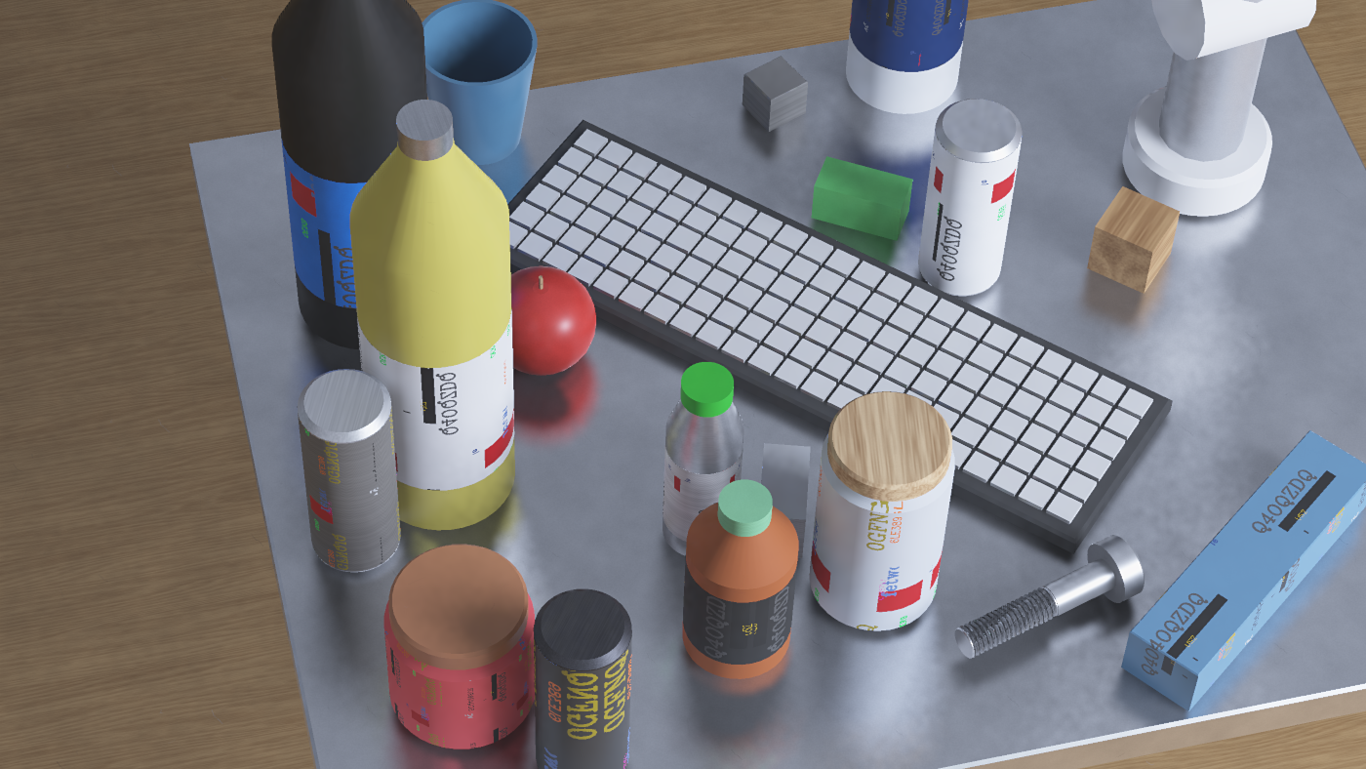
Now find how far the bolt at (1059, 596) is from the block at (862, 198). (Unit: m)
0.32 meters

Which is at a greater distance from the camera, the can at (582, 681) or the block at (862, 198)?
the block

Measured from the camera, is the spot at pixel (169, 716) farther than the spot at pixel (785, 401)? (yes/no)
yes

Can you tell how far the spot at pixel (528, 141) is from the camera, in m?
2.13 meters

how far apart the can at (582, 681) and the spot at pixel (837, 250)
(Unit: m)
0.44 meters

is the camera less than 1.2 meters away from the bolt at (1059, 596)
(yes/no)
no

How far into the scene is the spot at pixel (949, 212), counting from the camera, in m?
2.00 meters

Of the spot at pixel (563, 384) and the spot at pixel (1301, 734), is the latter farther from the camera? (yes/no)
yes

